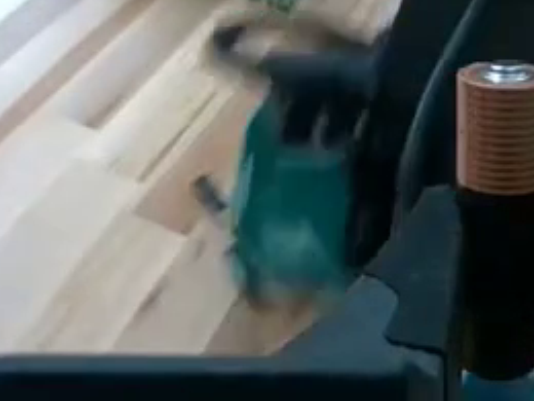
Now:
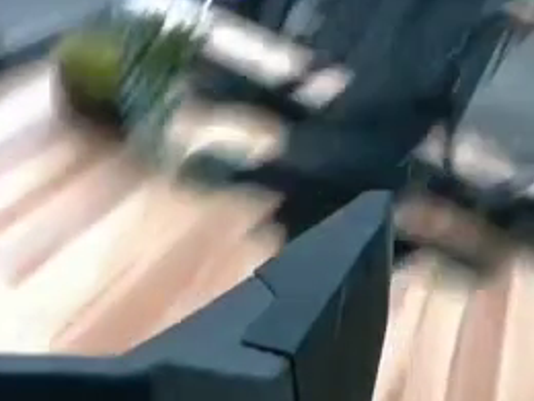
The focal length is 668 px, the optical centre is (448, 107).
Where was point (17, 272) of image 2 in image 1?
[94, 113]
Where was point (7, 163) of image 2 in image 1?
out of view
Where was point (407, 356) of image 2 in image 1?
hidden
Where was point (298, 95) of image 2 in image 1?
out of view
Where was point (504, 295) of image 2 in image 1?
out of view
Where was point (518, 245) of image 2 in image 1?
out of view
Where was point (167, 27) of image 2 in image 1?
out of view
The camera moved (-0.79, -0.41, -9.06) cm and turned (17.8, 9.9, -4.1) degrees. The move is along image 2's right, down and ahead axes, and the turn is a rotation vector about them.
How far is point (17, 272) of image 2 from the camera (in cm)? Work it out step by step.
In image 1: (94, 113)
Lens distortion: too large to triangulate
Estimated depth ~ 46.7 cm
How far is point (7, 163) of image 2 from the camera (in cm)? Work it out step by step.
In image 1: out of view, so can't triangulate
Estimated depth ~ 54.8 cm
